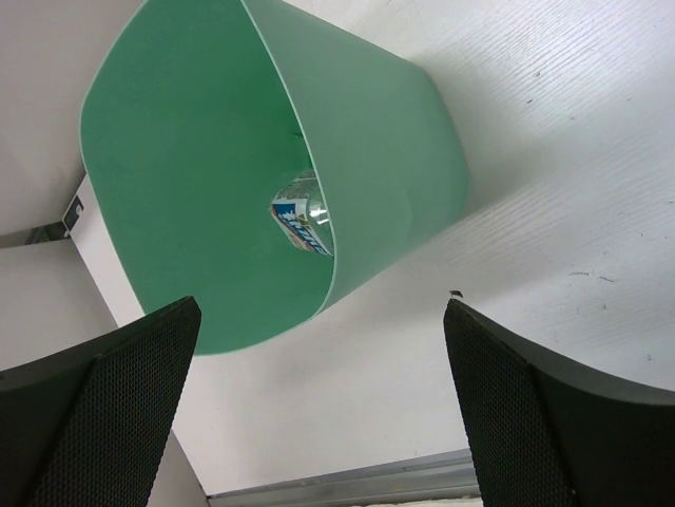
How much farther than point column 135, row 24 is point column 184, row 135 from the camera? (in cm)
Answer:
11.6cm
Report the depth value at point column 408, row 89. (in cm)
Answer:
33.6cm
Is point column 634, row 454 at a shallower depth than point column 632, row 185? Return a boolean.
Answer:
true
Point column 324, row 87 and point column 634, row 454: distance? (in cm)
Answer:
21.1cm
